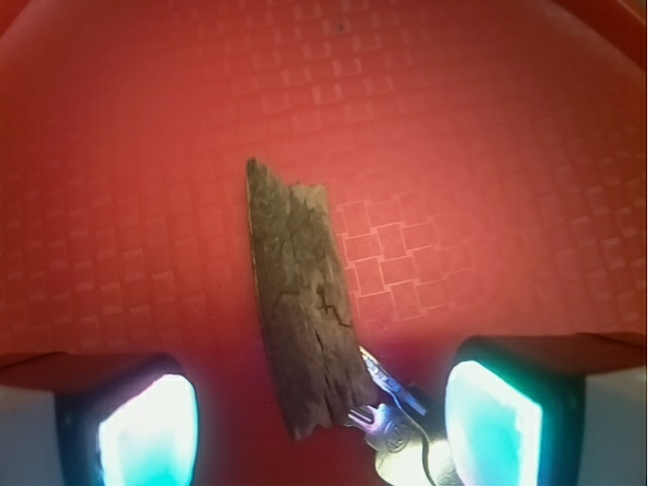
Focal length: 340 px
Prompt: Say the depth of the spot at (x=200, y=242). [centimeters]
Response: 10.5 cm

Prompt: How much is the distance from the spot at (x=222, y=289) to the spot at (x=374, y=324)? [centimeters]
Response: 4.7 cm

Prompt: How far apart, point to point, are the spot at (x=276, y=346) and the spot at (x=85, y=123)? [centimeters]
Response: 10.2 cm

Prompt: The spot at (x=282, y=65) — depth? [centimeters]
Response: 11.3 cm

Prompt: Give me the depth of the spot at (x=222, y=289). [centimeters]
Response: 10.2 cm

